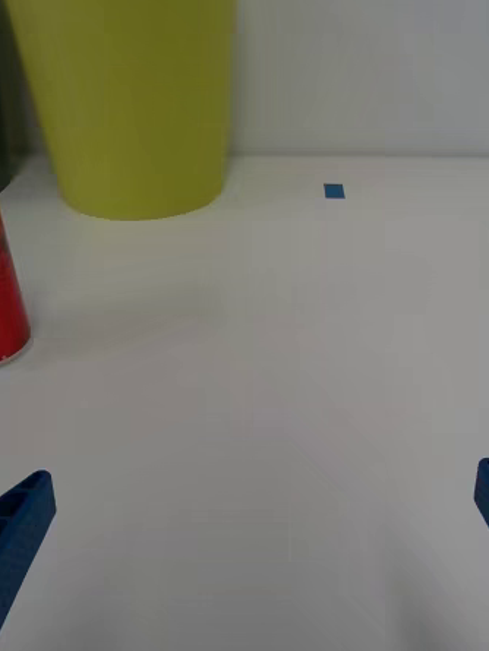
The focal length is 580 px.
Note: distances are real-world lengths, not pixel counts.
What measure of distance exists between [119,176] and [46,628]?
35.9cm

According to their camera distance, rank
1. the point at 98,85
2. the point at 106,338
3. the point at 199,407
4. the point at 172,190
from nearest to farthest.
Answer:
1. the point at 199,407
2. the point at 106,338
3. the point at 98,85
4. the point at 172,190

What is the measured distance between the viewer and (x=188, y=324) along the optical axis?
376 millimetres

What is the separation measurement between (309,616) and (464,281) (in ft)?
0.937

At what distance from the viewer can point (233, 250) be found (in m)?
0.461

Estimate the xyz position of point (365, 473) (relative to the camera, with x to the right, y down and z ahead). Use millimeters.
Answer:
(58, 70, 274)

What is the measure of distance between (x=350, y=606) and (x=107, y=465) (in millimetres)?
128

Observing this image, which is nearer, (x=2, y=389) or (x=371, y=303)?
(x=2, y=389)

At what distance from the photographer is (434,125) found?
63.6 centimetres

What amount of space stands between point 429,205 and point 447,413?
290 mm

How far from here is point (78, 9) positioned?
40.0 centimetres

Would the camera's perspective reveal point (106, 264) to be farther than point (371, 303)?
Yes

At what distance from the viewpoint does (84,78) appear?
17.03 inches

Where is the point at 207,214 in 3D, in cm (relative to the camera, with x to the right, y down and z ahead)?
(-3.3, -10.1, 52.1)

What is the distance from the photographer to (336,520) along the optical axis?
0.252 metres

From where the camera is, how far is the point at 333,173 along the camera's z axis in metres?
0.610

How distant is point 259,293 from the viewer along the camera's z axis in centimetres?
40.8

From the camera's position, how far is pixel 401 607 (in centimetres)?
21.9

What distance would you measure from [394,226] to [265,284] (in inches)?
6.10

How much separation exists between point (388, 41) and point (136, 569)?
1.841ft

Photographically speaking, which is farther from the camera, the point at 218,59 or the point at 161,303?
the point at 218,59

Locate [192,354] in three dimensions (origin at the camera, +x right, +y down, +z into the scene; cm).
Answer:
(-3.1, 1.8, 35.1)

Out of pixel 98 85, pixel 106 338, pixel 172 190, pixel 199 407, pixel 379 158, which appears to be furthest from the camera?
pixel 379 158
